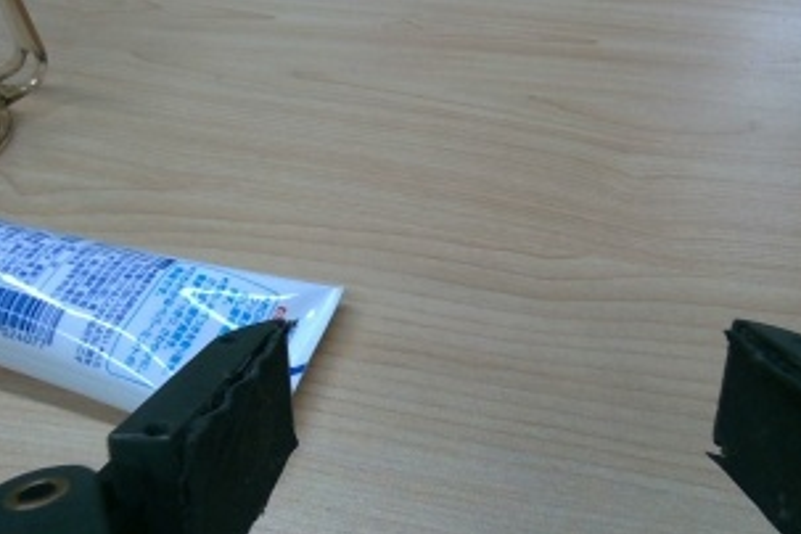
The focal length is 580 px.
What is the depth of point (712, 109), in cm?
25.1
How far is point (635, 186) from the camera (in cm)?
22.1
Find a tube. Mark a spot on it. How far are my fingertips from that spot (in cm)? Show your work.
Where the fingertips would meet: pixel (499, 347), depth ~ 11.2 cm
Tube: pixel (93, 307), depth ~ 15.6 cm
Forward = object depth - fingertip depth = 15.6 - 11.2 = 4.4 cm
Right of the fingertips ~ -10.7 cm
Down from the fingertips ~ -0.8 cm
Straight-line distance = sqrt(forward**2 + right**2 + down**2) = sqrt(4.4**2 + (-10.7)**2 + (-0.8)**2) = 11.6 cm
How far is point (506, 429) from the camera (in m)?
0.160
